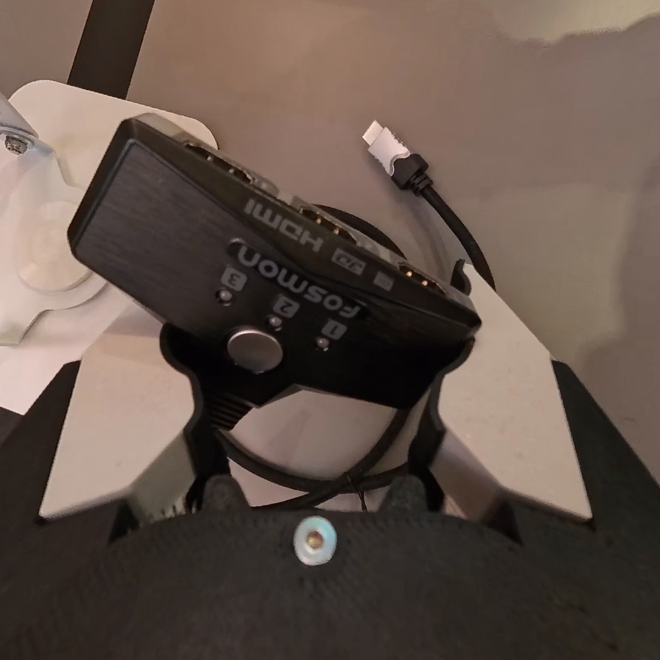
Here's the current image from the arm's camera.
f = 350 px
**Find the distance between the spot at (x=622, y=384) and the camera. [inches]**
9 inches

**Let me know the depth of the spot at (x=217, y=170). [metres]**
0.07 metres

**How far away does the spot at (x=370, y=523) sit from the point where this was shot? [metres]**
0.05 metres

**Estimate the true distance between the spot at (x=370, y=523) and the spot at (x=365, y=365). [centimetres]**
4 centimetres

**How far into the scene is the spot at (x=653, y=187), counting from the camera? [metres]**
0.22 metres

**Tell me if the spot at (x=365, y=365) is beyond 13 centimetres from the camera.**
No

